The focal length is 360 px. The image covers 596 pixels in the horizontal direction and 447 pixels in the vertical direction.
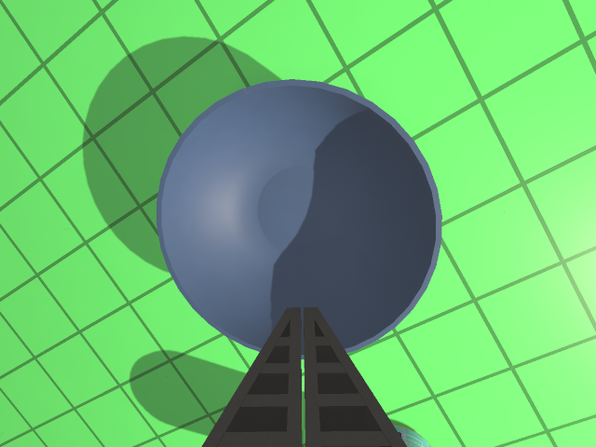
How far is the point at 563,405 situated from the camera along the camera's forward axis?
25.6 centimetres

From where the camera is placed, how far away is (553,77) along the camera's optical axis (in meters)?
0.21

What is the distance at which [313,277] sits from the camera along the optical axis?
0.830 feet

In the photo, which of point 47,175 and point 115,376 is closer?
point 47,175

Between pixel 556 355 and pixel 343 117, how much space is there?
0.22m

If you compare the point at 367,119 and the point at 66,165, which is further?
the point at 66,165

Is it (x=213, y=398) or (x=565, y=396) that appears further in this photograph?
(x=213, y=398)

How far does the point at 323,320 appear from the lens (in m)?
0.08

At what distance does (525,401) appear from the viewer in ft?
0.85

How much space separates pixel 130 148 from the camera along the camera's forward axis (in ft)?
0.85

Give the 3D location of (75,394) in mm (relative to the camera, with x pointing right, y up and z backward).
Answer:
(-200, -154, -326)

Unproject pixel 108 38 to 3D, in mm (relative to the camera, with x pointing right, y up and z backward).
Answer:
(-127, 124, -242)

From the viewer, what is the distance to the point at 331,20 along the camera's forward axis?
21.8 centimetres

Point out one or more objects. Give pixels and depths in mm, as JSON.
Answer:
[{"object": "bowl", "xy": [299, 213], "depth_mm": 247}]

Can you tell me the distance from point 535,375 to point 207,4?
13.09 inches

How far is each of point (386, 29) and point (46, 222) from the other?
285 mm

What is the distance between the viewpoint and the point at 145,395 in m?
0.31

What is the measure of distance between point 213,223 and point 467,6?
0.20m
